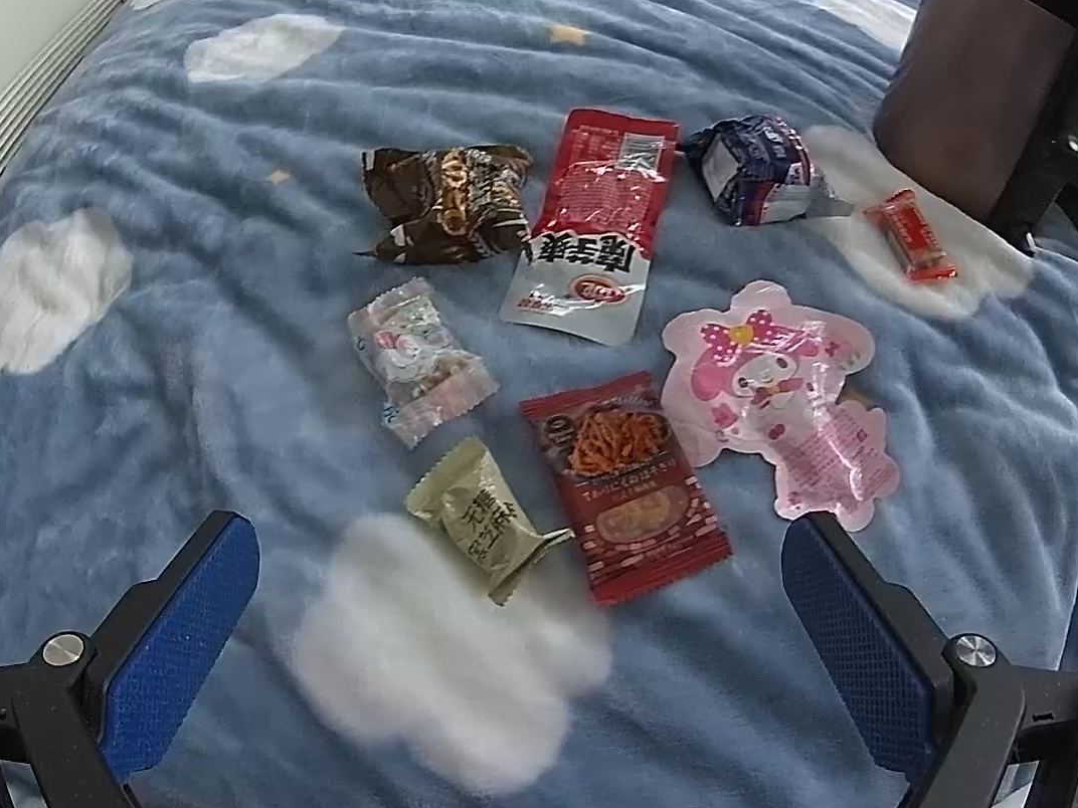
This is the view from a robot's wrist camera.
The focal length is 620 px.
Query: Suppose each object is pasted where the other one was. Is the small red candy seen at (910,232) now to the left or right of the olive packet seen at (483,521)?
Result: left
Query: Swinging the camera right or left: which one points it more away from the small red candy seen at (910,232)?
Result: left
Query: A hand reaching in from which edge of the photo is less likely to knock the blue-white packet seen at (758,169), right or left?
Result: left
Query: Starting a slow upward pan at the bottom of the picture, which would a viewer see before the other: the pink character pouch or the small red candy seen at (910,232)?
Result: the pink character pouch
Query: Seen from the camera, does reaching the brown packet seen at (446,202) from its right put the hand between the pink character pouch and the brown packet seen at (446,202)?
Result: yes
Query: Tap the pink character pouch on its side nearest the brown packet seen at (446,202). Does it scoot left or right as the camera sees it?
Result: right
